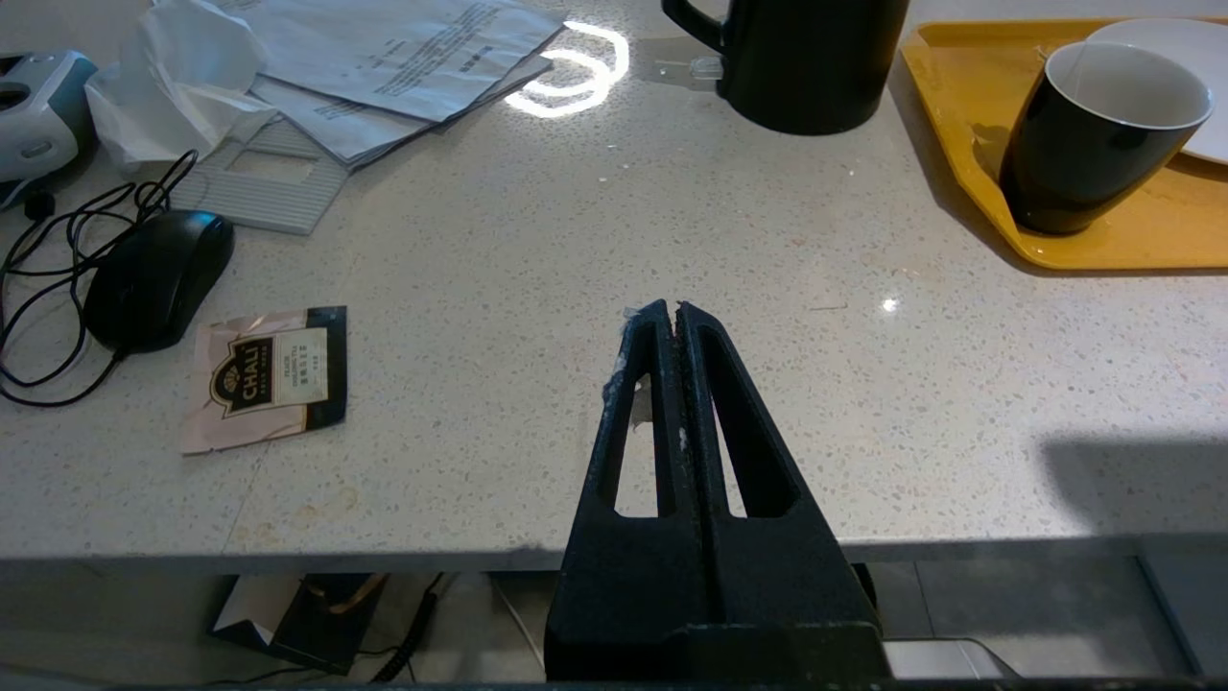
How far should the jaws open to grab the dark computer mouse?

About 6.5 cm.

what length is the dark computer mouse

About 10.7 cm.

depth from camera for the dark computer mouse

About 40.1 cm.

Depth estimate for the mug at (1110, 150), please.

About 37.2 cm.

